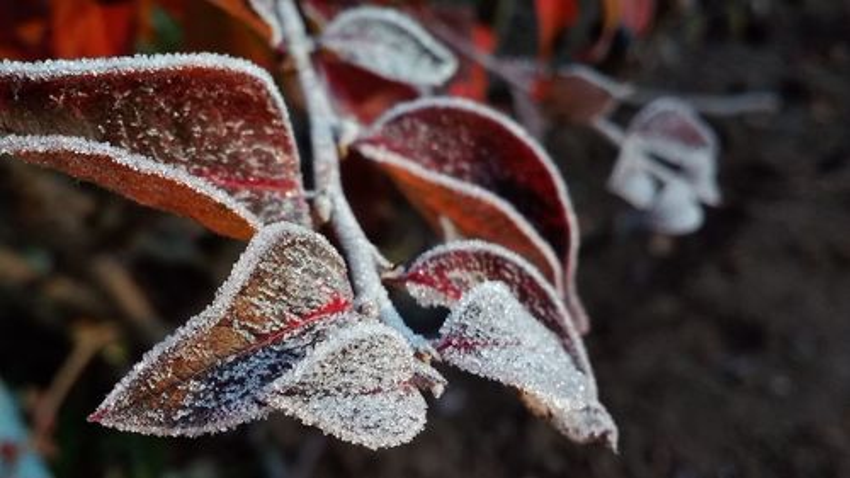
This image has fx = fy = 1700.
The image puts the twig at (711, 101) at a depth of 341 millimeters.
